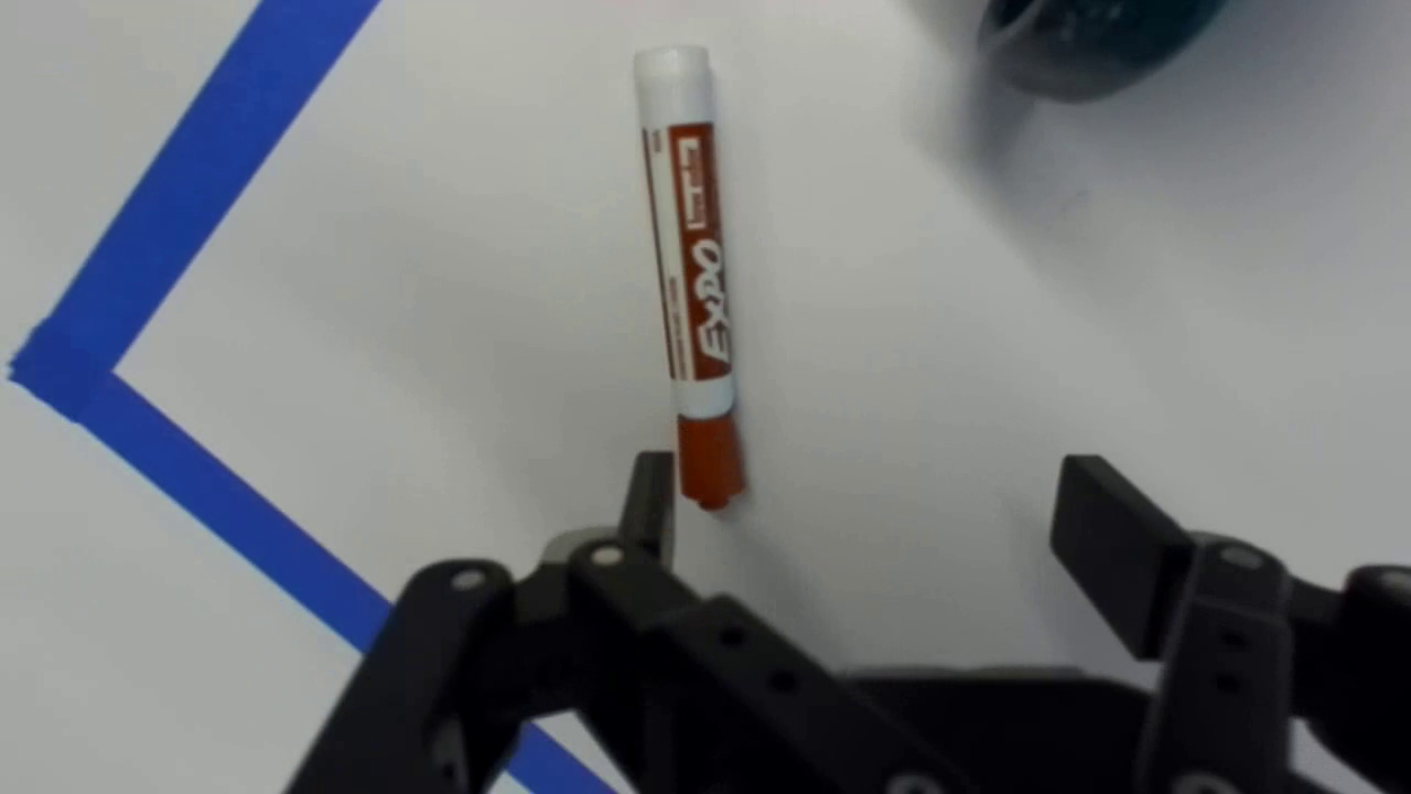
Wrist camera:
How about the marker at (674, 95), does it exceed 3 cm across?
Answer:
No.
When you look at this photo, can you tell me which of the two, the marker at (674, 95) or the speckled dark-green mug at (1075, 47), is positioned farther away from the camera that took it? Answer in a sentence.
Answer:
In terms of distance to the camera, between the marker at (674, 95) and the speckled dark-green mug at (1075, 47) the larger belongs to the marker.
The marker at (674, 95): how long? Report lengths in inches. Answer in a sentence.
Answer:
The real-world length of the marker at (674, 95) comes to approximately 4.7 in.
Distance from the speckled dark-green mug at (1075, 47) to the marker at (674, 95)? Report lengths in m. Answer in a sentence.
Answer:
The distance of the marker at (674, 95) from the speckled dark-green mug at (1075, 47) is about 0.092 m.
